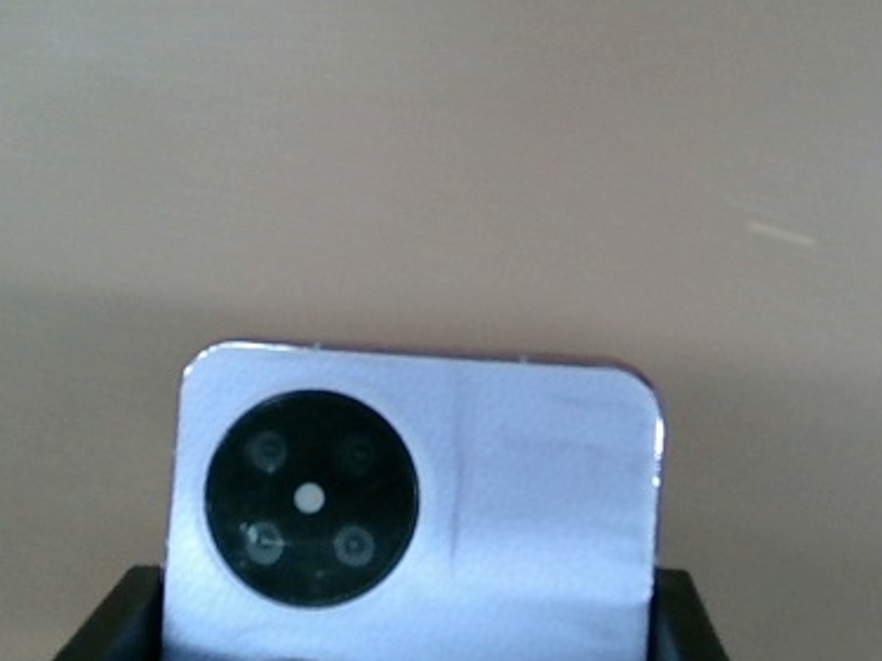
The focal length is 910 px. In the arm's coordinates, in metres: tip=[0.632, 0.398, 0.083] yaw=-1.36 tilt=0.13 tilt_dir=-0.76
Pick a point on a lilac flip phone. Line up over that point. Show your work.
Lilac flip phone: pixel (412, 589)
Where the gripper would land: (416, 603)
Gap right in the picture ≈ -0.001 m
Gap up in the picture ≈ 0.010 m
Picture right, in the arm's axes = (cos(yaw), sin(yaw)) = (cos(-1.36), sin(-1.36)) = (0.209, -0.978)
Picture up, in the arm's axes = (-sin(yaw), cos(yaw)) = (0.978, 0.209)
Move = gap right · picture right + gap up · picture up = -0.001 · (0.209, -0.978) + 0.010 · (0.978, 0.209) = (0.010, 0.003) m
New position = tip + move = (0.632, 0.398) + (0.010, 0.003) = (0.642, 0.401) m
Length of the move = √(0.010² + 0.003²) = 0.010 m
Lined up already (within 0.02 m)? 0.010 < 0.02, so yes
